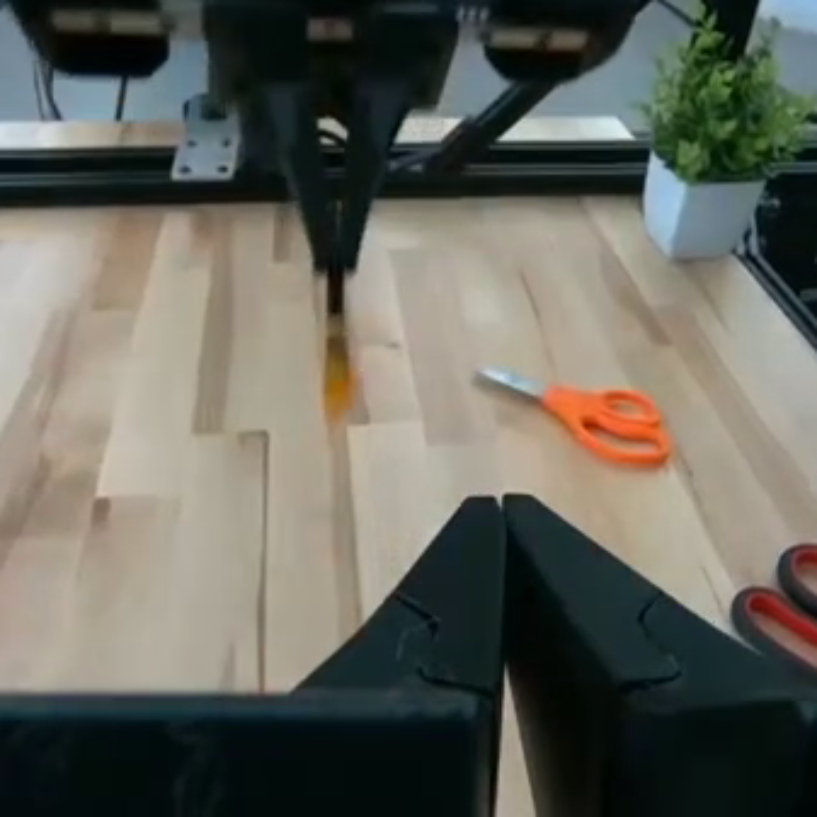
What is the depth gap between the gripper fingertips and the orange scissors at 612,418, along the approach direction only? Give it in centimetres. 33.2cm
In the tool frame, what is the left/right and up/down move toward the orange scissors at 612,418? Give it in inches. right: 3.8in and down: 4.7in
